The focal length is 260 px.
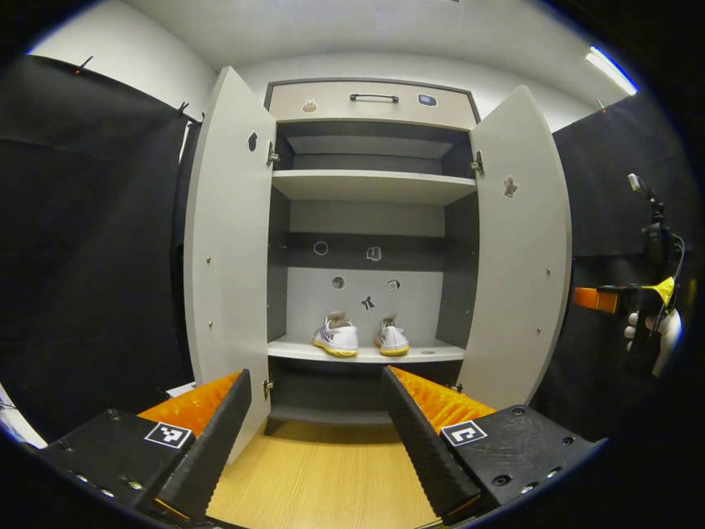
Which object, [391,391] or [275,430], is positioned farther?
[275,430]

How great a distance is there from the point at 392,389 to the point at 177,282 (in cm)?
109.1

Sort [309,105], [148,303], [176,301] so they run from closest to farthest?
1. [309,105]
2. [148,303]
3. [176,301]

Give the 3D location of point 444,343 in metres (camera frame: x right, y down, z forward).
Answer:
(0.262, 0.247, 0.661)

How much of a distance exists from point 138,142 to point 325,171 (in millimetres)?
827

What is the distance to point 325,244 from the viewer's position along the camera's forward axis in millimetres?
772

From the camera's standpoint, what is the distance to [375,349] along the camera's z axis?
1.906ft

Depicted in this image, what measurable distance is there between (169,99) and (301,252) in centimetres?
138.6

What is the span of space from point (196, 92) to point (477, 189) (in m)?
1.825

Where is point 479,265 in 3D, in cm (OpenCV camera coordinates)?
(27.5, 0.4, 50.7)

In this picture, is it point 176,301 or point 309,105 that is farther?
point 176,301

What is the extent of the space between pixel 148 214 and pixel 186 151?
400 millimetres

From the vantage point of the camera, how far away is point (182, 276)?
3.052 ft

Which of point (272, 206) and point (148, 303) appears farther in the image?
point (148, 303)

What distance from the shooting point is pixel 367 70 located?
1.247 metres

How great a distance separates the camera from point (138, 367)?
0.667 meters

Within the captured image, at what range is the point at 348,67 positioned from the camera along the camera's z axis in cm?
124.4

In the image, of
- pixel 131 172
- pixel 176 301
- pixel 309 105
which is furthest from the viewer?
pixel 176 301

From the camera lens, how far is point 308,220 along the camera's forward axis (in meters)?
0.767

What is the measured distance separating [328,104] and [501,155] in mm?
390

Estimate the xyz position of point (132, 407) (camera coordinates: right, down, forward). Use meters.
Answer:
(-0.839, 0.663, 0.577)

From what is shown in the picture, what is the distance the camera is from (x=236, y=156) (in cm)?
33.5

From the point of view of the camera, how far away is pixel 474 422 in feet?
0.240
